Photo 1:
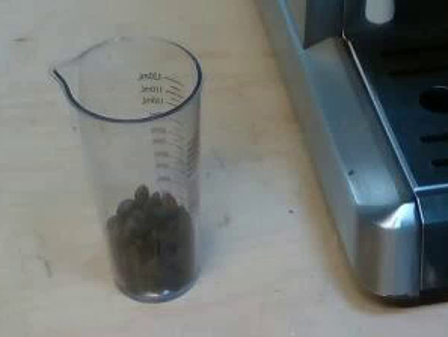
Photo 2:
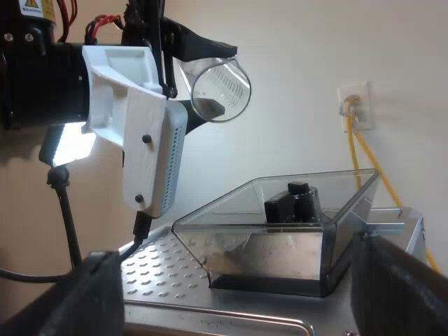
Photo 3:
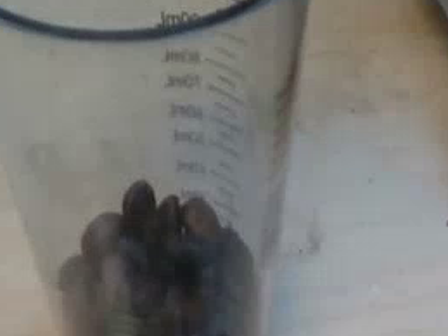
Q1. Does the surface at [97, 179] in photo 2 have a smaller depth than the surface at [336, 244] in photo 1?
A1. nope

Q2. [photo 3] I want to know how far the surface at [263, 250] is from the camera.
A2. 7.0 in

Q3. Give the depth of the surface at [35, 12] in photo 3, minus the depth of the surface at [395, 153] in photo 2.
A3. -38.3 in

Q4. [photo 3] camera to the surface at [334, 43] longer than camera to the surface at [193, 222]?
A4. yep

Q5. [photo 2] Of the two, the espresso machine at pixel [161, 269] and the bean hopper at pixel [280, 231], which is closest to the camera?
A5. the bean hopper

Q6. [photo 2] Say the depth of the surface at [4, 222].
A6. 78.0 in

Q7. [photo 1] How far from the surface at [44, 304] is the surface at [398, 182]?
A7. 6.6 in

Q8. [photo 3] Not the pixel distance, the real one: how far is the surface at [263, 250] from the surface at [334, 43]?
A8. 4.9 in

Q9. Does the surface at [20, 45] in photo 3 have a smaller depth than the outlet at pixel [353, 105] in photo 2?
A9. yep

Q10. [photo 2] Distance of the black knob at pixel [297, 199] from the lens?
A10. 15.8 in

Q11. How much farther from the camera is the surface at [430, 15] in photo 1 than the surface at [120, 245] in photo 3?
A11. 11.9 in

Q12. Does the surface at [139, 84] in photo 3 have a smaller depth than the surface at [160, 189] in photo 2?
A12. yep

